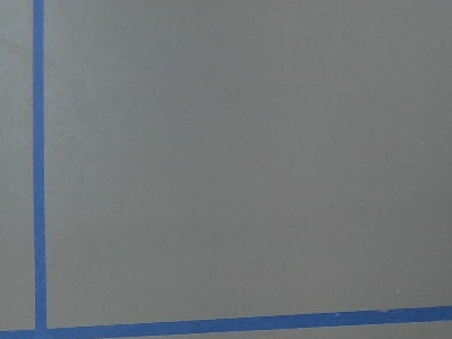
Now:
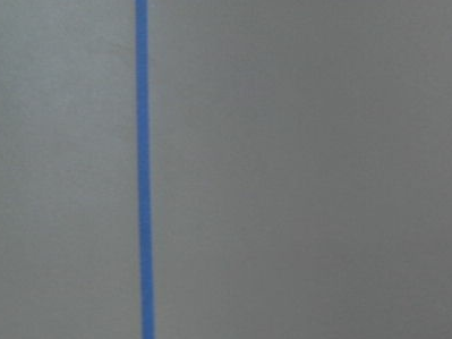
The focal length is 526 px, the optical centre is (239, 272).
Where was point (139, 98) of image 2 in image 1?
[35, 92]
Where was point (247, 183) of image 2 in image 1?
[129, 167]
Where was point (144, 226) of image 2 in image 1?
[38, 207]
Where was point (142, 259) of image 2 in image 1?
[36, 237]
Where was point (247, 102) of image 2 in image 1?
[129, 95]
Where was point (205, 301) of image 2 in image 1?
[91, 274]
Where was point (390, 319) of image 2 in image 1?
[250, 285]
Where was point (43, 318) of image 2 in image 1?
out of view
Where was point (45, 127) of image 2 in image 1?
out of view
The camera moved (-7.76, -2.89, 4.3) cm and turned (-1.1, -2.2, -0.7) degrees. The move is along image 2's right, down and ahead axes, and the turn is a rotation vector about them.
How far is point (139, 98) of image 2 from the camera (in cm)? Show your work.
Same point in image 1: (35, 92)
Lens distortion: small
Without the rotation = (35, 92) rotated by (1.1, 2.2, 0.7) degrees = (59, 81)
Disparity in x = 59 - 139 = -80 px
Pixels from centre = 59 - 239 = -180 px
Depth = (focal length × move right - pixels from centre × move ahead) / disparity = (526 × (-7.76) - (-180) × 4.3) / (-80) = (-4081.76 - (-774)) / (-80) = -3307.76 / (-80) = 41.3 cm
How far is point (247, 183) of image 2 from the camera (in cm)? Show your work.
Same point in image 1: (129, 167)
Lens distortion: small
Without the rotation = (129, 167) rotated by (1.1, 2.2, 0.7) degrees = (151, 156)
Disparity in x = 151 - 247 = -96 px
Pixels from centre = 151 - 239 = -88 px
Depth = (focal length × move right - pixels from centre × move ahead) / disparity = (526 × (-7.76) - (-88) × 4.3) / (-96) = (-4081.76 - (-378.4)) / (-96) = -3703.36 / (-96) = 38.6 cm
